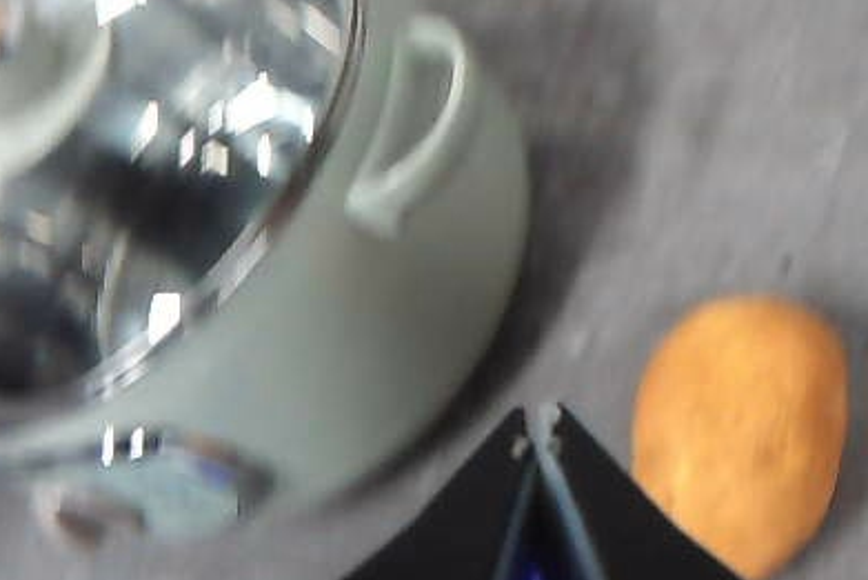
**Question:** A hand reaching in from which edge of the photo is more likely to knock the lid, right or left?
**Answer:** left

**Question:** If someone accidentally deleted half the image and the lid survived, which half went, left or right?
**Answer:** right

